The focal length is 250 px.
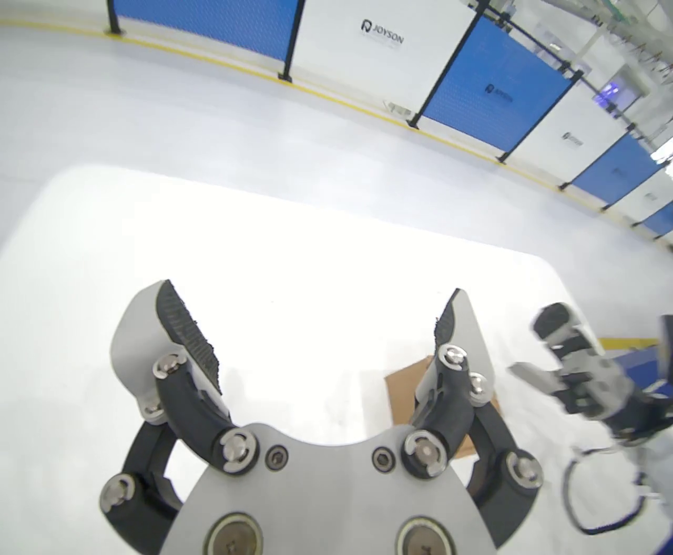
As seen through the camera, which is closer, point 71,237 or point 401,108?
point 71,237

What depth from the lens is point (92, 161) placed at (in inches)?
43.54

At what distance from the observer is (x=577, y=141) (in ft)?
9.106

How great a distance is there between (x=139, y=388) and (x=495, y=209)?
9.066 feet

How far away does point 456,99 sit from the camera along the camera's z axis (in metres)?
2.414

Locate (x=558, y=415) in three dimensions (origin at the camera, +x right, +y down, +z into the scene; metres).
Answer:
(0.362, 0.208, 0.367)

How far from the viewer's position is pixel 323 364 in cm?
29.0

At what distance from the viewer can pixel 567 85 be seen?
2284mm

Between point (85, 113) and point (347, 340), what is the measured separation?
1900 mm

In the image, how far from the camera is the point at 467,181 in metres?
2.337

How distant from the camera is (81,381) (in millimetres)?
209

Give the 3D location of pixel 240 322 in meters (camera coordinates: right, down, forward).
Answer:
(-0.098, 0.045, 0.284)

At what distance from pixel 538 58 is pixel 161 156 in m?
3.287

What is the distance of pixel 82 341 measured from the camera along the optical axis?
22.5 cm

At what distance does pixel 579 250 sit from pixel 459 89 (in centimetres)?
203.7

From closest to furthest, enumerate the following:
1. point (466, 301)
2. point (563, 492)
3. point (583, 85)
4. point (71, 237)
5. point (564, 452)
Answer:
point (466, 301) < point (71, 237) < point (563, 492) < point (564, 452) < point (583, 85)

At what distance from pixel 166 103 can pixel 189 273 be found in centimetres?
184.4

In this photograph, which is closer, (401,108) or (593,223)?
(401,108)

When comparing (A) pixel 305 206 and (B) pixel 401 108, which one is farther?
(B) pixel 401 108

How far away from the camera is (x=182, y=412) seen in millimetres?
63

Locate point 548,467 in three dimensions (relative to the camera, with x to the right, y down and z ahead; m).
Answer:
(0.303, 0.252, 0.313)

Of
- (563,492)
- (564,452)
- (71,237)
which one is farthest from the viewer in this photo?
(564,452)

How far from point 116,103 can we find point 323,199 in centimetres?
133.5
